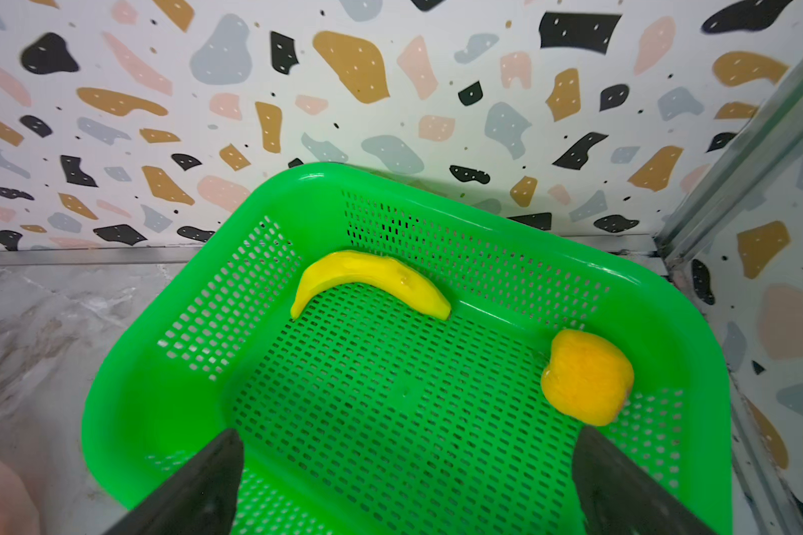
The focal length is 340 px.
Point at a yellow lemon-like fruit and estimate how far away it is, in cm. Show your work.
Location: (588, 375)
Endpoints: (570, 415), (603, 338)
Size in pixels = √((603 - 570)² + (415 - 338)²) = 84 px
Physical size ≈ 5.8 cm
Depth = focal length × physical size / size in pixels = 340 × 5.8 / 84 = 23.5 cm
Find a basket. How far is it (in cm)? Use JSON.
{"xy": [408, 439], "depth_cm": 27.7}
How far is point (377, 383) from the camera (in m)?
0.30
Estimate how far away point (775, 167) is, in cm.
27.5
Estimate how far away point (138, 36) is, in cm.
23.7
